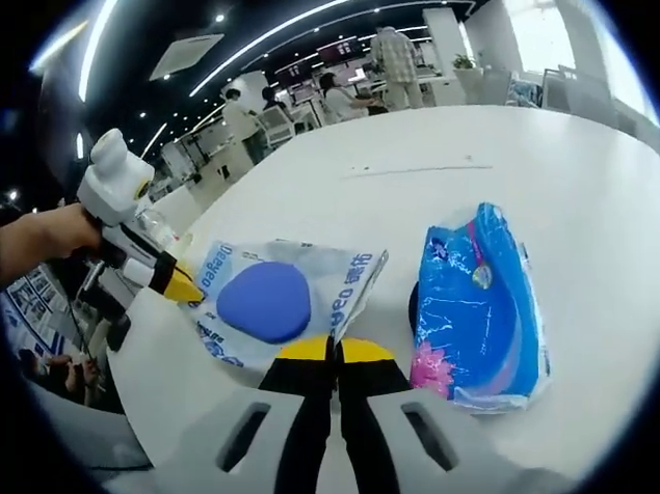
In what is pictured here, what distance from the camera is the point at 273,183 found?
0.474 m

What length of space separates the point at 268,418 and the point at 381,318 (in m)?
0.086

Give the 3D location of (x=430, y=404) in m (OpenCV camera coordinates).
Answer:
(0.032, 0.050, 0.051)

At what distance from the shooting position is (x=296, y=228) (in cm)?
26.0

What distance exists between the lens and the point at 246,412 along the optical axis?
50mm

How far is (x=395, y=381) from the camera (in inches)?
2.78

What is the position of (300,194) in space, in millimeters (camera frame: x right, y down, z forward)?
(-43, -77, 316)

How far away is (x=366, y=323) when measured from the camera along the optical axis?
0.124 meters

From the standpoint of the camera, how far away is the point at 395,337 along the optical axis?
10.6 cm

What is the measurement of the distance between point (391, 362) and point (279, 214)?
0.939 ft

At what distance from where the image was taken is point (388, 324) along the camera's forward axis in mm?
114

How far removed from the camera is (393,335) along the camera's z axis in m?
0.107

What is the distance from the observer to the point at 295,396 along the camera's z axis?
0.060 m

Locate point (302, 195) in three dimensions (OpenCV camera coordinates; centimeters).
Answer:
(-3.9, -7.4, 30.8)
